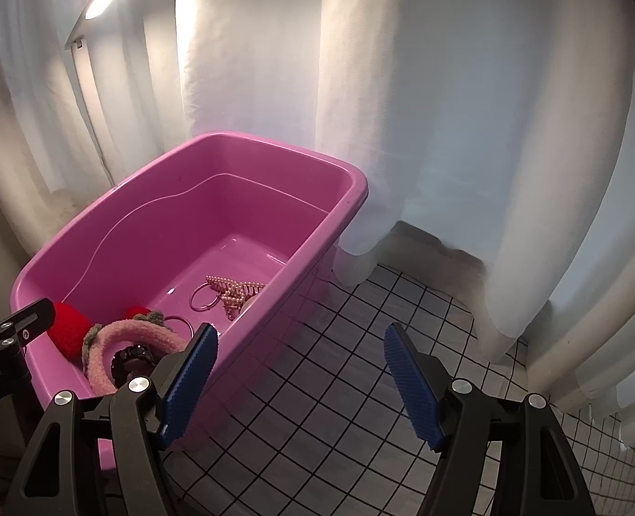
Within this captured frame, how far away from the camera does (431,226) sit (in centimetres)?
36.6

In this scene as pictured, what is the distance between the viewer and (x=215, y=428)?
0.27 metres

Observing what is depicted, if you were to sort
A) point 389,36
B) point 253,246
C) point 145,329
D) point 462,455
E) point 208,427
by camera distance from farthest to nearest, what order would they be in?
1. point 253,246
2. point 145,329
3. point 208,427
4. point 389,36
5. point 462,455

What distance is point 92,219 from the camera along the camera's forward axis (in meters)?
0.24

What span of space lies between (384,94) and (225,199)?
0.28 m

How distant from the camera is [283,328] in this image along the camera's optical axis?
288 millimetres

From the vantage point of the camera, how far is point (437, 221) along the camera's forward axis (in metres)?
0.36

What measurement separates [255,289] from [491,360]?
13.72 inches

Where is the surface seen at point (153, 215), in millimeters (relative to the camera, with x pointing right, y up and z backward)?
(-212, 56, -320)

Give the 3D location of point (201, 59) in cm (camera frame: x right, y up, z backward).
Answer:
(-13.8, 24.4, -26.1)

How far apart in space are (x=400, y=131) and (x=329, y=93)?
87 mm

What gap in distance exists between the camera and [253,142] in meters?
0.33

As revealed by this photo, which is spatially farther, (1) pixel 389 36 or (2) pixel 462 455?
(1) pixel 389 36

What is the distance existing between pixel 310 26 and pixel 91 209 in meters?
0.33

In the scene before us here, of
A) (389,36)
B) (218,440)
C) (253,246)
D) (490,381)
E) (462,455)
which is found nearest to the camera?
(462,455)

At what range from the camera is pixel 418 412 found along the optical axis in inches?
2.92

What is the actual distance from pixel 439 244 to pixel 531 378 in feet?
0.84

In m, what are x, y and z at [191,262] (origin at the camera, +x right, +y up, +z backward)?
(-0.197, -0.006, -0.412)

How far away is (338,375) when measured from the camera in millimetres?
328

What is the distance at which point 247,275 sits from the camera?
0.41m

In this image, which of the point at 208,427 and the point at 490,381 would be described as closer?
the point at 208,427

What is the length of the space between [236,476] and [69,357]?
21.9cm

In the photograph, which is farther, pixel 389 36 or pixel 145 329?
pixel 145 329
